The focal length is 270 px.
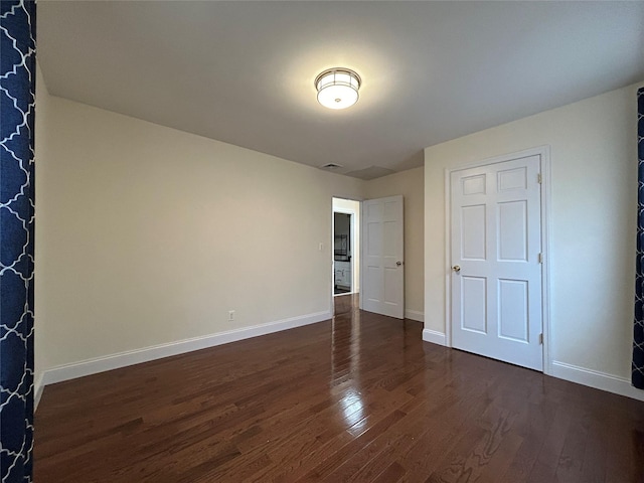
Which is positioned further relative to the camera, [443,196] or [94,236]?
[443,196]

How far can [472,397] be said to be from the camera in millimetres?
2160

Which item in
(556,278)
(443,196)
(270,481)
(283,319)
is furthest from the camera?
(283,319)

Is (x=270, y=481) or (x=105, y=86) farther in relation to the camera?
(x=105, y=86)

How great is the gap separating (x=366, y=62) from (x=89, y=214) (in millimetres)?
2792

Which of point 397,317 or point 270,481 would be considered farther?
point 397,317

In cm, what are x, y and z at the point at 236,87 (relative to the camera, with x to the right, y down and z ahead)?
(-70, -127, 220)

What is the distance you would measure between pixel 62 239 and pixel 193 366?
168 centimetres

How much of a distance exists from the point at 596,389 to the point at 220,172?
4.35 m

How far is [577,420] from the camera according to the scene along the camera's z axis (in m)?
1.88

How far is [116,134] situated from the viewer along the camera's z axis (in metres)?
2.67

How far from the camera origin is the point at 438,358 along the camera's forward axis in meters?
2.93

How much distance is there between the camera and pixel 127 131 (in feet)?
8.99

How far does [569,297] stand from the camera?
8.04ft

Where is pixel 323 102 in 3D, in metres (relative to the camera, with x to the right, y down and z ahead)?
(0.01, -1.10, 2.12)

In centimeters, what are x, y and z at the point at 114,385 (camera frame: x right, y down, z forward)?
(-181, 126, 233)

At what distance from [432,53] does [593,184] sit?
189cm

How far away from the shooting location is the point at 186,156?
3123mm

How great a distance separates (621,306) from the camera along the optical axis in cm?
219

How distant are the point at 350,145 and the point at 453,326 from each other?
2579 millimetres

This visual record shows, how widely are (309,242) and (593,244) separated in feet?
10.8

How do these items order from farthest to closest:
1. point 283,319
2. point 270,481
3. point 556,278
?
point 283,319 > point 556,278 > point 270,481

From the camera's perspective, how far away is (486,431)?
5.80ft
